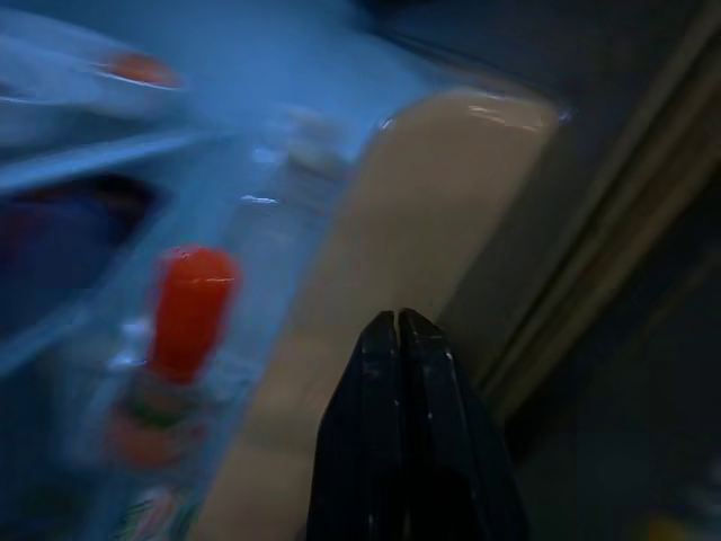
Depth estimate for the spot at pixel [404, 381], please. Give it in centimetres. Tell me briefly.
I'd say 8.1 centimetres.
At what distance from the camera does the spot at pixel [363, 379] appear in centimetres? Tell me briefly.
About 7.9 centimetres.
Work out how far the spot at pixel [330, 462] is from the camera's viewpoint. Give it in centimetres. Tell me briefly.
7.1 centimetres or so.
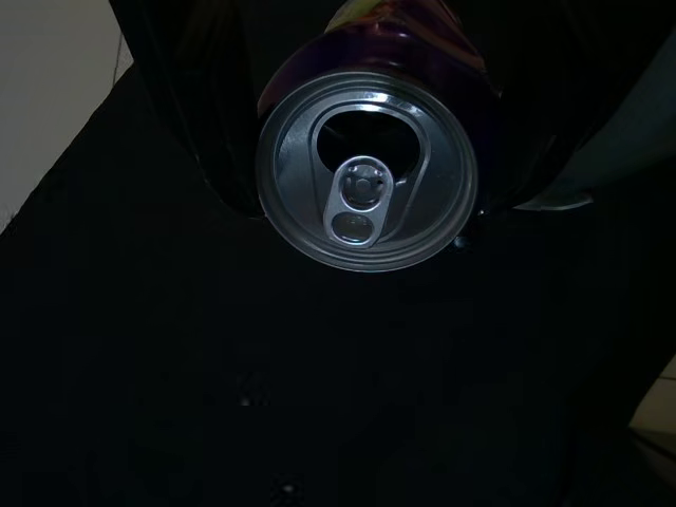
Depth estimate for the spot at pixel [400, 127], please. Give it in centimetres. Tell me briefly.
I'd say 8.1 centimetres.
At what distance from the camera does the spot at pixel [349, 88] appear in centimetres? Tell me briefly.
About 8.1 centimetres.
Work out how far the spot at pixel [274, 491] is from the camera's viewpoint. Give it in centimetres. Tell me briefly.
63.0 centimetres or so.
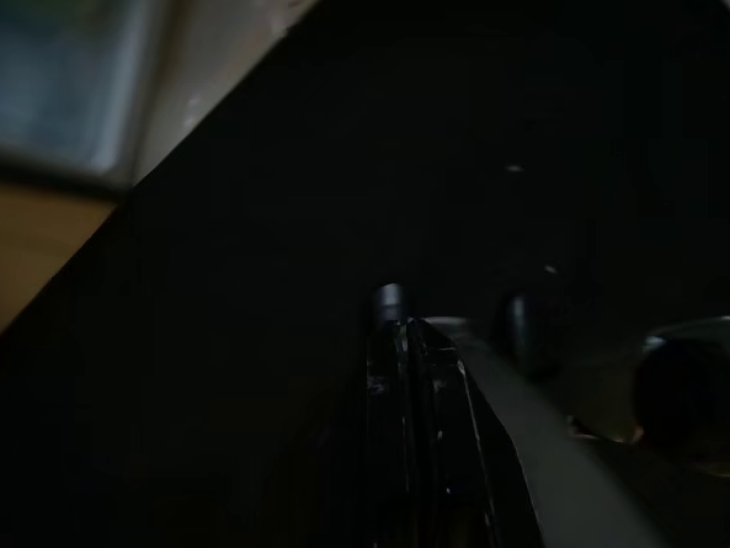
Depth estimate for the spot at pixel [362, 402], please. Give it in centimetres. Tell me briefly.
I'd say 7.9 centimetres.
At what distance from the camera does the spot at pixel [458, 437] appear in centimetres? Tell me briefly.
About 7.2 centimetres.
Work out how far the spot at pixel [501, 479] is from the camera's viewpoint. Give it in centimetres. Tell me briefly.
6.7 centimetres or so.
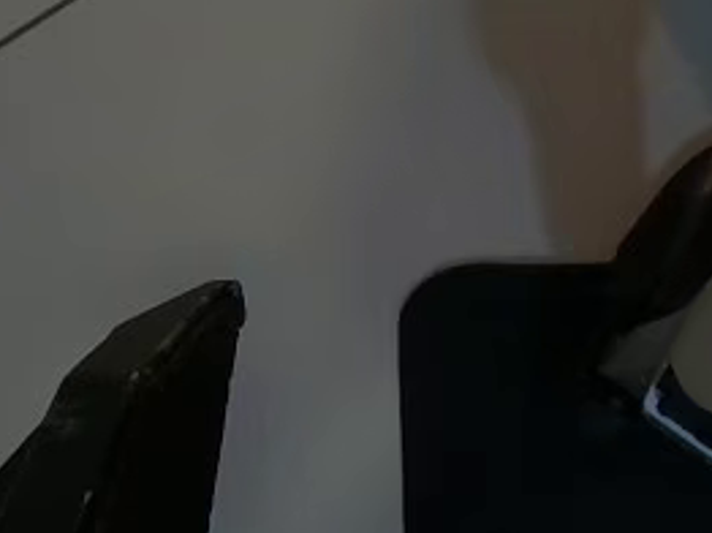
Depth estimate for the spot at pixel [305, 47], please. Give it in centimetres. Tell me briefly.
I'd say 61.2 centimetres.
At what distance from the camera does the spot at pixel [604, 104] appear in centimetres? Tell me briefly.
About 60.5 centimetres.
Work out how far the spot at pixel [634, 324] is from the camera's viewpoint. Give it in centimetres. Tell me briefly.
60.3 centimetres or so.
